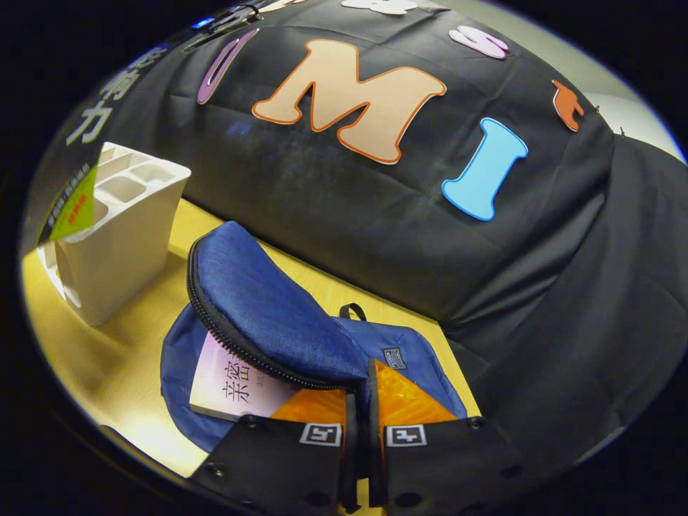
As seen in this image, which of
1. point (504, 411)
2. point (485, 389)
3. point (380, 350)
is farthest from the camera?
point (485, 389)

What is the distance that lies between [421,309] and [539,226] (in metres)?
0.48

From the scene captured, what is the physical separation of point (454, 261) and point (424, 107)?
0.46 metres

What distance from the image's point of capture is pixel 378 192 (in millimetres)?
518

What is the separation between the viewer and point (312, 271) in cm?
60.6

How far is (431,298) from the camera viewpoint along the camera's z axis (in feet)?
2.08

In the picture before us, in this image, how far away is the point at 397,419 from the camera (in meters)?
0.08

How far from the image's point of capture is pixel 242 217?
1.943ft

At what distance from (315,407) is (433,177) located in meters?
0.54

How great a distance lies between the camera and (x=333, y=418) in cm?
8.0

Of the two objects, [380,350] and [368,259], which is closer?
[380,350]

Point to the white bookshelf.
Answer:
[122,236]

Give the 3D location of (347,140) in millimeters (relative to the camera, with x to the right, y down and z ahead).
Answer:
(1, -303, 466)

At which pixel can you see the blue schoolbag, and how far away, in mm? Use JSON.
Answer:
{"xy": [408, 352], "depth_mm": 316}

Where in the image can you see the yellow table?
(107, 357)

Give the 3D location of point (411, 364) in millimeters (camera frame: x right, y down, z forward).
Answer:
(94, 175, 292)

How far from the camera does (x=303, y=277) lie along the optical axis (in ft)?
1.86

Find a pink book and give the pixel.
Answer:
(228,383)

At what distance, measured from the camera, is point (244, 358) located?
0.324ft

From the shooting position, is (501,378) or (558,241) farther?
(501,378)

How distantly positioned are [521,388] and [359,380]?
2.759 feet
